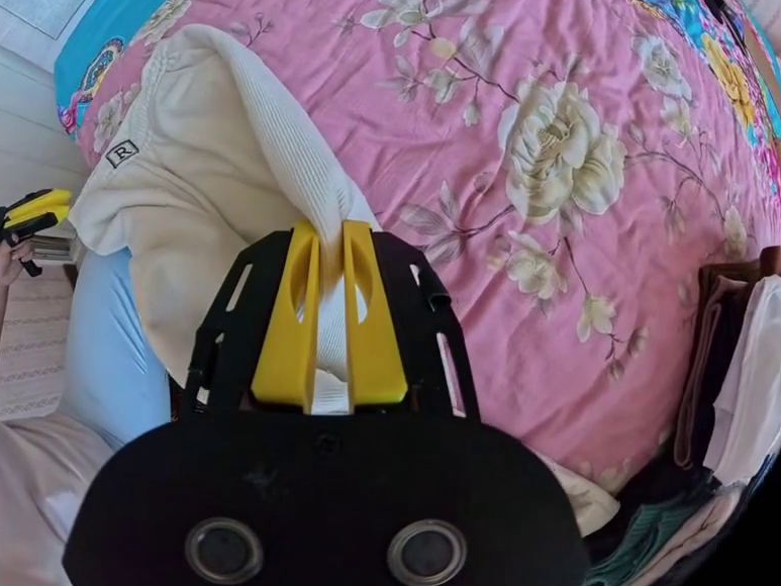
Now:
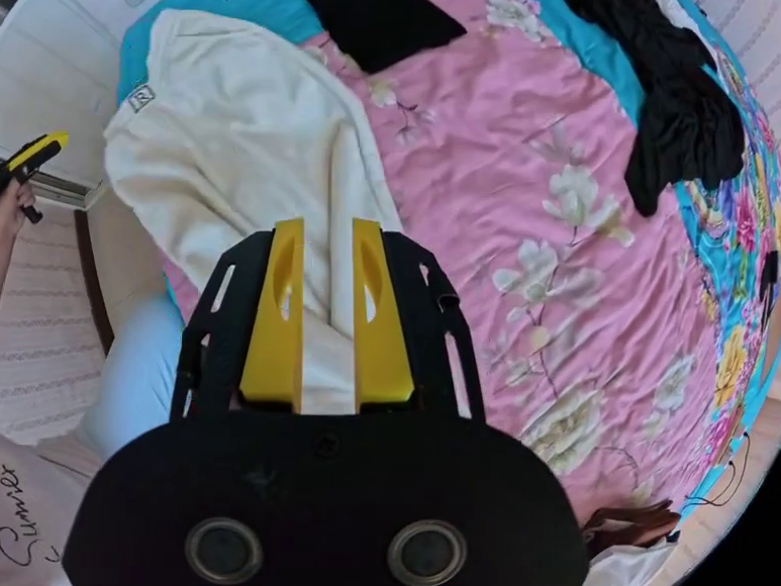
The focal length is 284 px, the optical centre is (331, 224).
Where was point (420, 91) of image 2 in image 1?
out of view
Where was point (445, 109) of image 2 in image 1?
out of view
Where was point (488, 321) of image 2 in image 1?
[375, 53]
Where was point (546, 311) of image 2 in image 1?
[433, 26]
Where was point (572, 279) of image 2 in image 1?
out of view
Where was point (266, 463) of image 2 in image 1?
on the gripper
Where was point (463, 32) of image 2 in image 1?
out of view
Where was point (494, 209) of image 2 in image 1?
out of view
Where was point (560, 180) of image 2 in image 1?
out of view
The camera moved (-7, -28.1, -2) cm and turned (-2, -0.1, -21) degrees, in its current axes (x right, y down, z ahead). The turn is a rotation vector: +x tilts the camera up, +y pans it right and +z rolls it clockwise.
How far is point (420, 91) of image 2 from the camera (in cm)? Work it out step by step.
Same point in image 1: out of view, so can't triangulate
Depth ≈ 34.5 cm
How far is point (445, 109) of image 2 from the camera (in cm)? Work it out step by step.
Same point in image 1: out of view, so can't triangulate
Depth ≈ 33.4 cm
